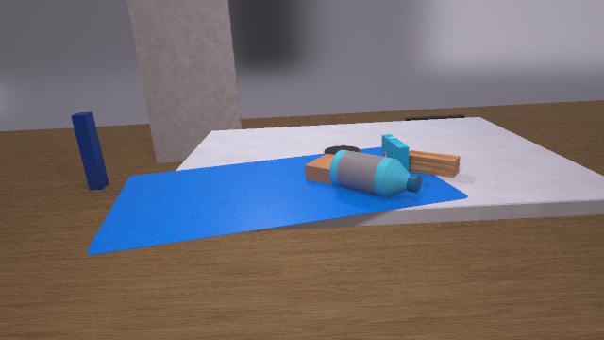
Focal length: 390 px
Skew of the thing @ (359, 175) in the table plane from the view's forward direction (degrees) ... 49
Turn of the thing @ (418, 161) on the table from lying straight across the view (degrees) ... 35
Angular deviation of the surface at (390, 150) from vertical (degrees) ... 0
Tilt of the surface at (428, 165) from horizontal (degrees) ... 90
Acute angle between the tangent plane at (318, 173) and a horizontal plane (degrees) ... 89
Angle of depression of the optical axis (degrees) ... 19
